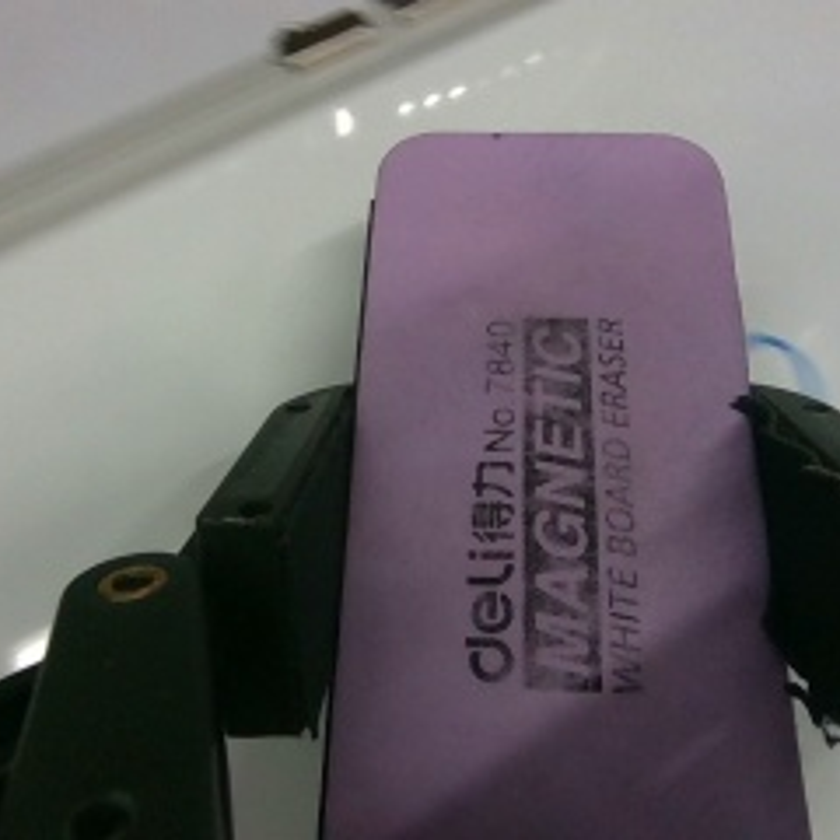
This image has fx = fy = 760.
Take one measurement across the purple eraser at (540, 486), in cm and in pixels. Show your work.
True size ≈ 4.4 cm
Edges: (355, 486), (754, 486)
Size in the image = 754 − 355 = 399 px
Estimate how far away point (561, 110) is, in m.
0.151
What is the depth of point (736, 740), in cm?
7.4
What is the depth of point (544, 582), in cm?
8.0
